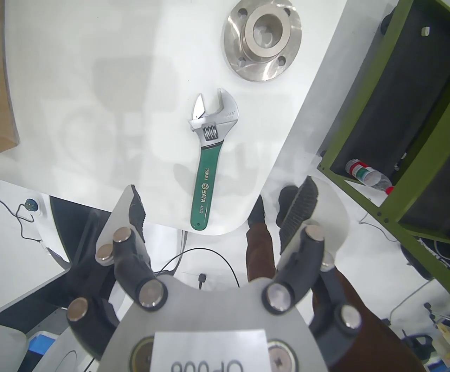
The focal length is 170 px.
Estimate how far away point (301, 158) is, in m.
0.778
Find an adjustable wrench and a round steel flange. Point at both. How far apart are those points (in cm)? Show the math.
Adjustable wrench: pixel (209, 165), depth ≈ 16.3 cm
Round steel flange: pixel (262, 37), depth ≈ 11.5 cm
Gap in the image plane ≈ 9.6 cm
Depth gap = 16.3 - 11.5 = 4.8 cm
Distance = √(gap in the image plane² + depth gap²) = √(9.6² + 4.8²) = 10.7 cm
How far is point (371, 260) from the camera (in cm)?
109.8
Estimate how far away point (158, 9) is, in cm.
11.6
